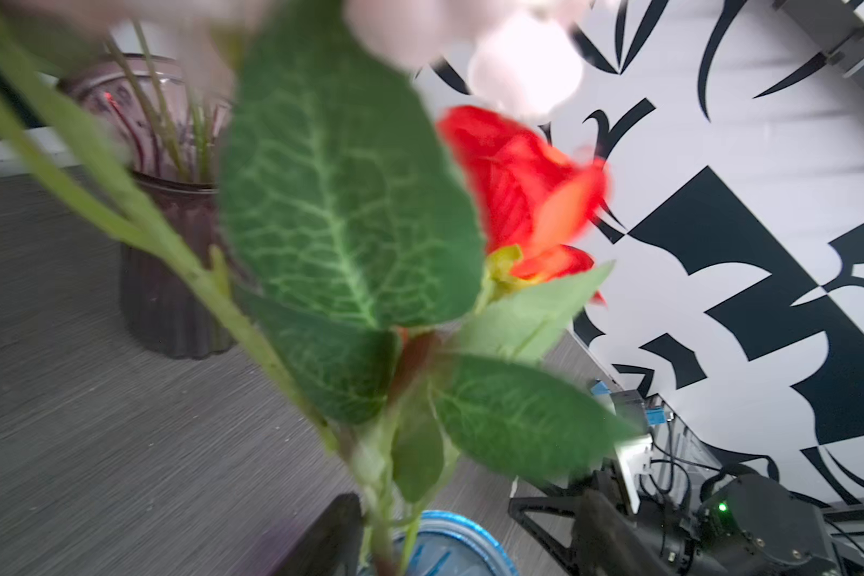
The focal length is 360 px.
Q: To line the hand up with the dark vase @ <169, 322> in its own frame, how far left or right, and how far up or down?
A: Move 238 mm to the left and 52 mm down.
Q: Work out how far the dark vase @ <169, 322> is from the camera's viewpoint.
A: 293 mm or so.
